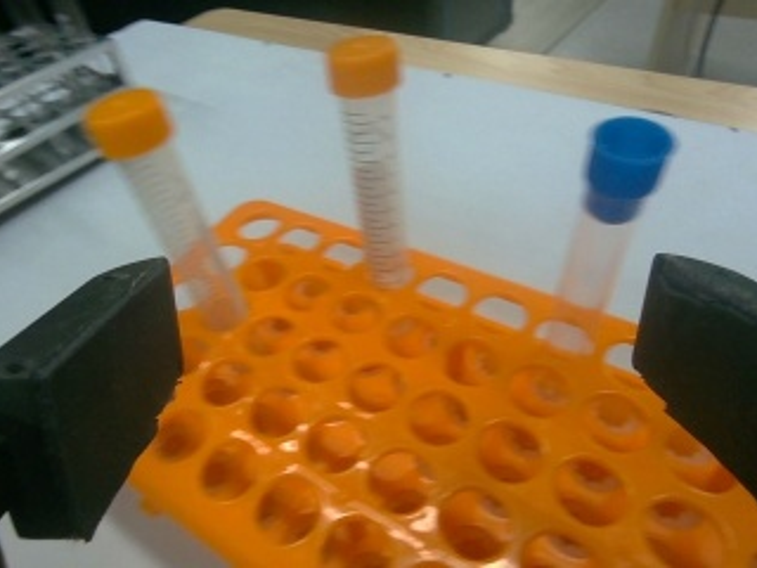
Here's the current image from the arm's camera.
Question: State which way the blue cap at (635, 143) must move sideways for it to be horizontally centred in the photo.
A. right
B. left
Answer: B

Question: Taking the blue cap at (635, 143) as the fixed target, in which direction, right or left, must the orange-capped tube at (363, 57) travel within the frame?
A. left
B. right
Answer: B

